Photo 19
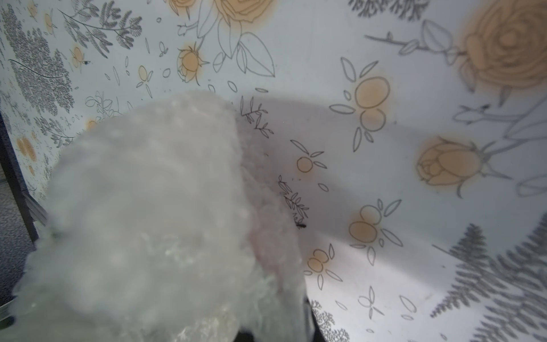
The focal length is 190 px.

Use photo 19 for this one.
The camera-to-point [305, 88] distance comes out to 9.0 cm.
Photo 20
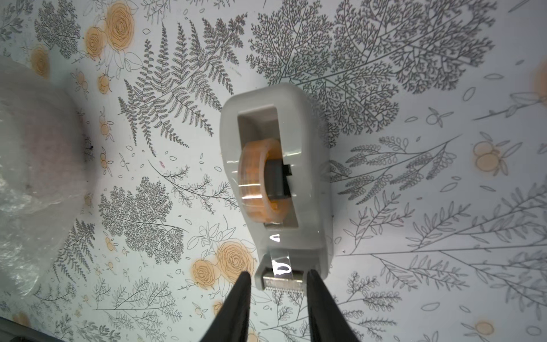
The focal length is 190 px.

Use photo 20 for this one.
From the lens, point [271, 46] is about 14.0 cm away.
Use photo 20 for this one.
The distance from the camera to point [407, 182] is 12.3 cm.
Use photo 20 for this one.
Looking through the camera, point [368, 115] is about 12.5 cm away.
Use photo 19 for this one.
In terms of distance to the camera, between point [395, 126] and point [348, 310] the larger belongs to point [348, 310].
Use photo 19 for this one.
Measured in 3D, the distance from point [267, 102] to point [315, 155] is 3.6 cm.
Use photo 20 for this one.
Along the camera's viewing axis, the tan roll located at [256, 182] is 9.4 cm out.
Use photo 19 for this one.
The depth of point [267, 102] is 10.0 cm.
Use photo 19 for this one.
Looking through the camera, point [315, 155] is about 9.6 cm away.
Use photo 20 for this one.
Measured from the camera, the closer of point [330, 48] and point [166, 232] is point [330, 48].
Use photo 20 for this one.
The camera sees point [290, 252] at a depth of 11.6 cm.
